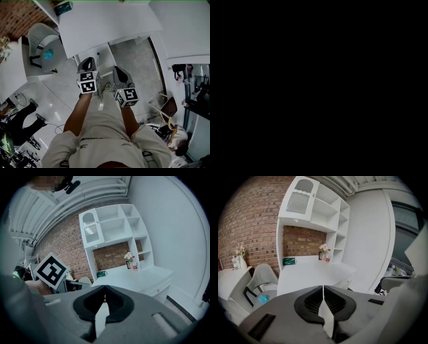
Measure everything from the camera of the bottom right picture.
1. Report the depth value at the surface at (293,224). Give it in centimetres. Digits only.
49.3
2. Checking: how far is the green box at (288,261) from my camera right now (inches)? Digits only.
22.5
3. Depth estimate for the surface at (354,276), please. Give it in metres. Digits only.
1.058
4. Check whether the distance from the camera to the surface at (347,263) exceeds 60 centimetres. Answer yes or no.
yes
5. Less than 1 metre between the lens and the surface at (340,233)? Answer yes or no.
yes
